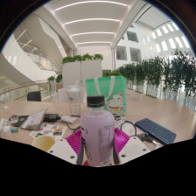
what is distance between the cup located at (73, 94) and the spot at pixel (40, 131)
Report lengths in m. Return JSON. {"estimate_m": 0.31}
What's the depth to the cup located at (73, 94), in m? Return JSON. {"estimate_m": 0.46}
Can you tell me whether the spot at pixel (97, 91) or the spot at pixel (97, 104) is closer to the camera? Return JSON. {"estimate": "spot at pixel (97, 104)"}
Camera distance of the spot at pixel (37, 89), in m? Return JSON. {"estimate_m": 3.41}
